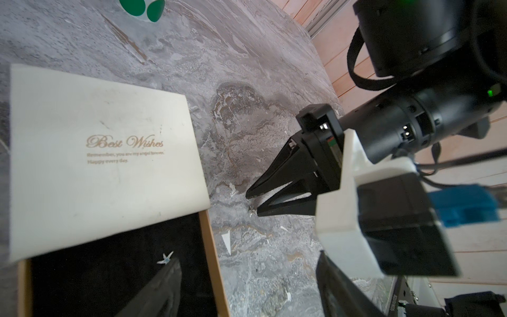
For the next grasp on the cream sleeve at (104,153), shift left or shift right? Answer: left
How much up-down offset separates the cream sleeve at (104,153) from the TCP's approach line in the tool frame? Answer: up by 4.7cm
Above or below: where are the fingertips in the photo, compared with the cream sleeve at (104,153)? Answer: below
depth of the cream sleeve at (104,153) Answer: 10.0cm
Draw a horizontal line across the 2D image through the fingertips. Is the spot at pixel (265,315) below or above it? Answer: below
